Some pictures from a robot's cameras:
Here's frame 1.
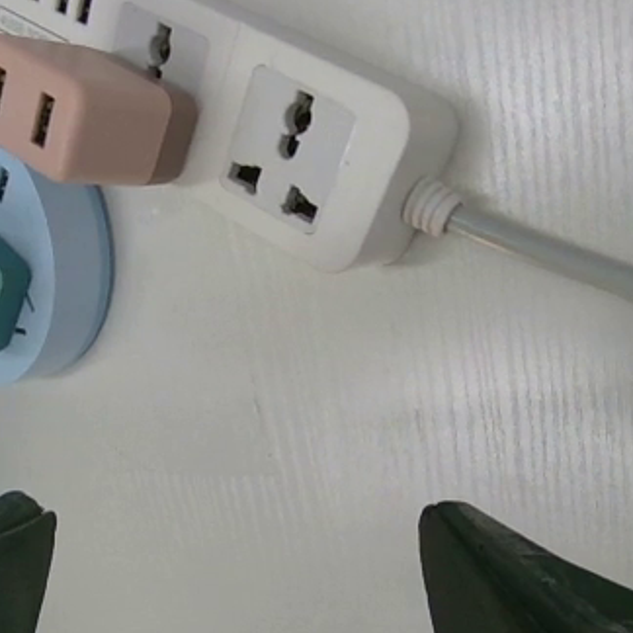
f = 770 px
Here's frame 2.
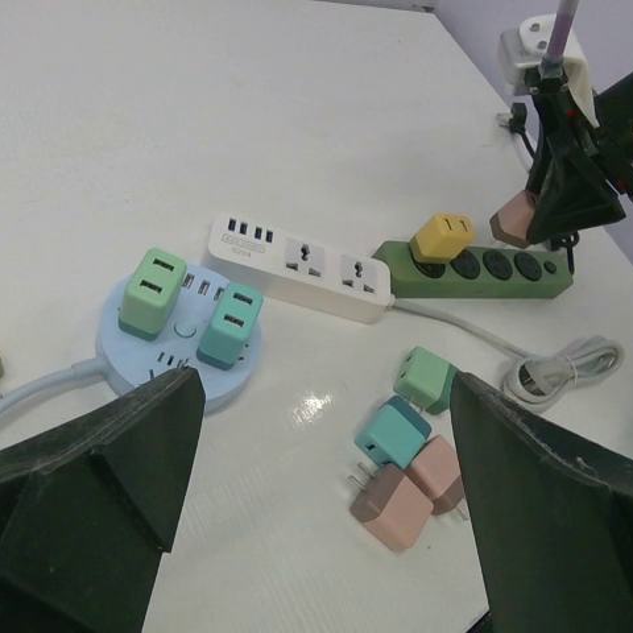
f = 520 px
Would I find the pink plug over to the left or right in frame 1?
Left.

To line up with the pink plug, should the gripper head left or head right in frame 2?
Right.

